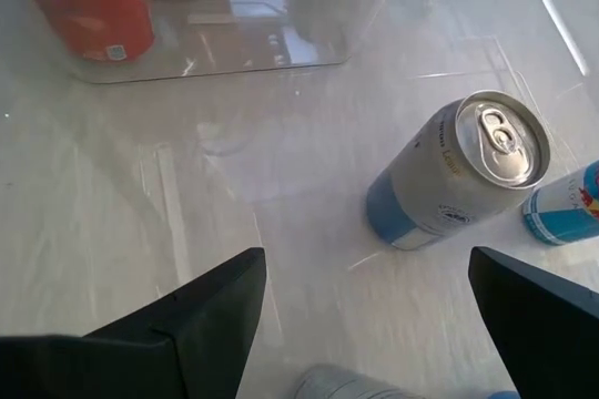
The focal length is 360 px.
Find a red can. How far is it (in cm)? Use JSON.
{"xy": [101, 27], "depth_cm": 22.7}
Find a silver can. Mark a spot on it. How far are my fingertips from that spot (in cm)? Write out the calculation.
Where the fingertips would meet: at (372, 261), depth ≈ 10.9 cm
Silver can: at (466, 171), depth ≈ 16.7 cm
Ahead = object depth − fingertip depth = 16.7 − 10.9 = 5.8 cm
Right of the fingertips ≈ 4.9 cm
Down from the fingertips ≈ -3.2 cm
Straight-line distance = √(ahead² + right² + down²) = √(5.8² + 4.9² + (-3.2)²) = 8.2 cm
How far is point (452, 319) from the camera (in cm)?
26.7
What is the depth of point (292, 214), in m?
0.264
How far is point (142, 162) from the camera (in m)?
0.250
